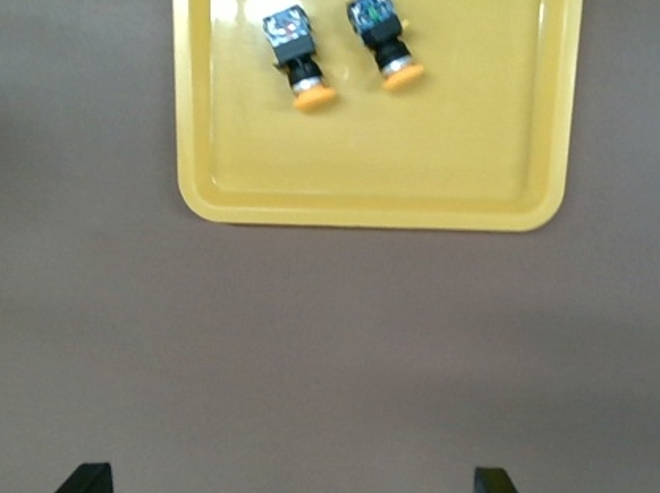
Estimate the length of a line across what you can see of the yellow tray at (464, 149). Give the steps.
Actual span ~ 33.7 cm
Edges: (176, 60), (575, 64)
Span in pixels = sqrt((575 - 176)**2 + (64 - 60)**2) = 399 px
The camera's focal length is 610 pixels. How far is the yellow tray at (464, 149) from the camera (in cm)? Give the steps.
Depth = focal length * actual span / span in pixels = 610 * 33.7 / 399 = 51.5 cm
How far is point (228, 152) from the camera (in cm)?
55.6
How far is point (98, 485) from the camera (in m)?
0.14
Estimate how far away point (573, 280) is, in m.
0.56
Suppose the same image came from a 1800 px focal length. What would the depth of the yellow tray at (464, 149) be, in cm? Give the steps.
Depth = focal length * actual span / span in pixels = 1800 * 33.7 / 399 = 152.0 cm
